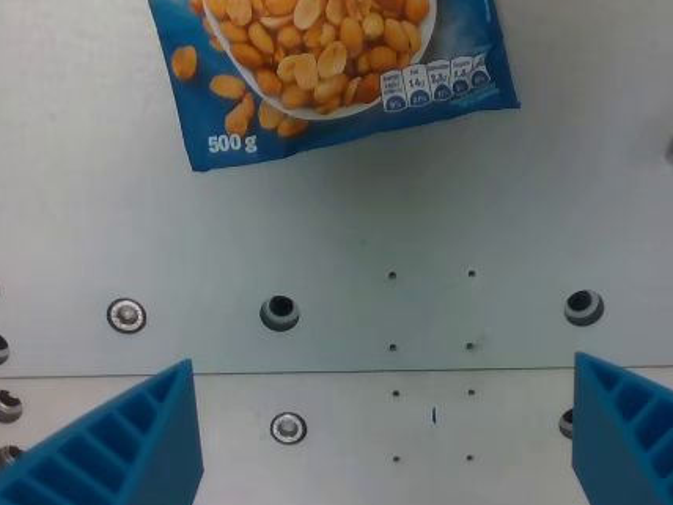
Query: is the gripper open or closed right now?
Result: it's open, with the fingers wide apart.
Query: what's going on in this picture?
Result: a blue 500 g bag with peanuts pictured on it lies on a pale grey surface with holes and bolts, with two blue gripper fingers at the bottom corners.
Query: Guess how far pixel (x=398, y=502) is from the lens.
Result: 428 mm
Query: What is the Euclidean distance between pixel (x=398, y=502) and the grey metal plate at (x=387, y=239)?
Result: 127 mm
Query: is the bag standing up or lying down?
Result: lying down flat
Query: the grey metal plate at (x=387, y=239) further than 180 mm from cam
Result: yes
